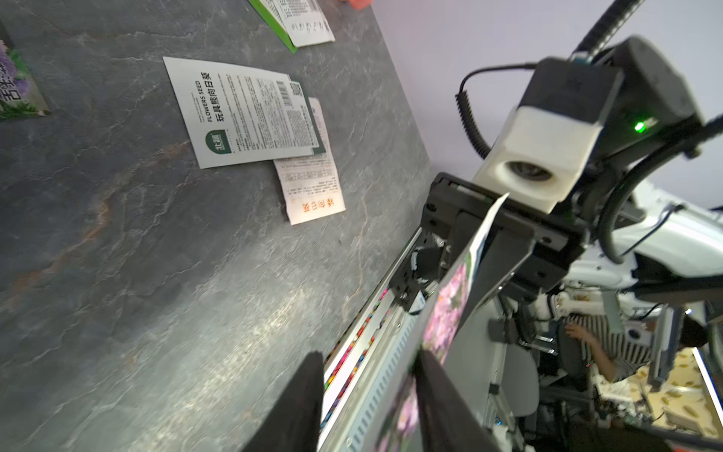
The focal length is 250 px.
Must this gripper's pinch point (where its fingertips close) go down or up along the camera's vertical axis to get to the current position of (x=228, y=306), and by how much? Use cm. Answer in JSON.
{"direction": "down", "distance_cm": 3.3}

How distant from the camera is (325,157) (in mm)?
402

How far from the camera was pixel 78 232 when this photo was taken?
0.656 feet

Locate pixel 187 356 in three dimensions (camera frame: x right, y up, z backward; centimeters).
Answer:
(-16.6, -11.7, -23.8)

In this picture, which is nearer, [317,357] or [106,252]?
[317,357]

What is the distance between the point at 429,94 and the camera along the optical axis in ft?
2.12

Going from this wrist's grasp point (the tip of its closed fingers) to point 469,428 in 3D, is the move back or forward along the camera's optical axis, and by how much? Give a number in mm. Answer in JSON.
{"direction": "back", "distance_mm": 35}

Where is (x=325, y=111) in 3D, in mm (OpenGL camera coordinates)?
(-64, 171, -418)

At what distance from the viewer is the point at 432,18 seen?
57.3cm

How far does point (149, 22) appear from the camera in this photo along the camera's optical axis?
25.6cm

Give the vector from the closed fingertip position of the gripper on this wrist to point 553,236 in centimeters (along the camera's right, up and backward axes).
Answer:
(10.9, 4.3, -5.2)

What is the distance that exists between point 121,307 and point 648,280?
0.58m

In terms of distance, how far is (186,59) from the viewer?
27.6 cm

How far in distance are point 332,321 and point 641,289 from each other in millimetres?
411

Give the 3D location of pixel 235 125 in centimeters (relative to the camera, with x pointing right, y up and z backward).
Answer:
(-15.5, 10.9, -30.5)

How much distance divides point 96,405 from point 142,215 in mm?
142

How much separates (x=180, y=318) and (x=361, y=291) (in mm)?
247

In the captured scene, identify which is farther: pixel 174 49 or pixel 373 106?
pixel 373 106

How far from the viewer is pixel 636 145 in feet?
0.50

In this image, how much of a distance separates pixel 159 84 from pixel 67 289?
190 mm

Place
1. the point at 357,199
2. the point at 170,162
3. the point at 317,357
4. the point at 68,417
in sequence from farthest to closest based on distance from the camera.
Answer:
the point at 357,199 → the point at 170,162 → the point at 68,417 → the point at 317,357

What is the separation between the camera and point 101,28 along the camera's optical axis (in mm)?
229

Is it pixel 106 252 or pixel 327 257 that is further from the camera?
pixel 327 257

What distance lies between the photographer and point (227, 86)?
0.998 feet

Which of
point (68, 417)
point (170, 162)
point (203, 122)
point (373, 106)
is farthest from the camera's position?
point (373, 106)

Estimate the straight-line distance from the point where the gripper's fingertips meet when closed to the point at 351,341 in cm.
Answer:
31.7

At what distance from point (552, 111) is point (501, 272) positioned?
0.257 ft
